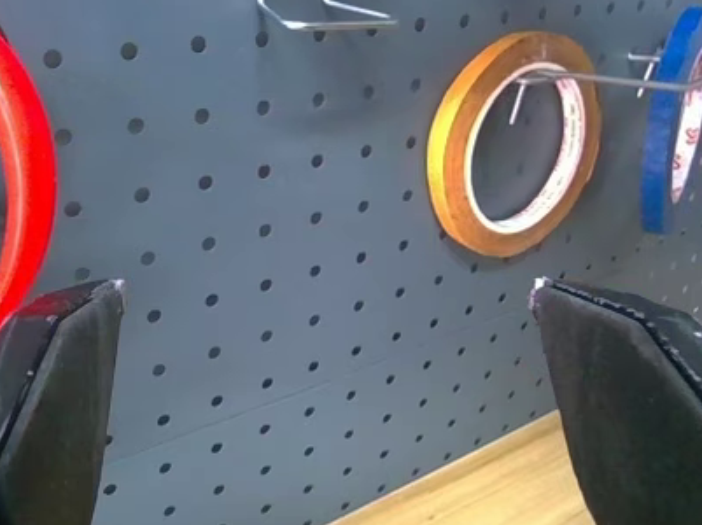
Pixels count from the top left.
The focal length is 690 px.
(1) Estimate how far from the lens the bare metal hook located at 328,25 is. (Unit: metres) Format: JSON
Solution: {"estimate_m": 0.247}
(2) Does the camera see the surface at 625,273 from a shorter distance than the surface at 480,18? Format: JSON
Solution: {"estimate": false}
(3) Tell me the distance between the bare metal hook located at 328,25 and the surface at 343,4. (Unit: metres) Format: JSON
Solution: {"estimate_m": 0.011}
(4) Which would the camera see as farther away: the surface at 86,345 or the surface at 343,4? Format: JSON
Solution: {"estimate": "surface at 343,4"}
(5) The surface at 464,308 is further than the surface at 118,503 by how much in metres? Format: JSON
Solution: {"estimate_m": 0.093}
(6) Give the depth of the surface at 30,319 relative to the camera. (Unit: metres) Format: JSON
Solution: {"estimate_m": 0.080}
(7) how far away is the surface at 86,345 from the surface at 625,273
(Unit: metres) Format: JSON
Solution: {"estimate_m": 0.423}
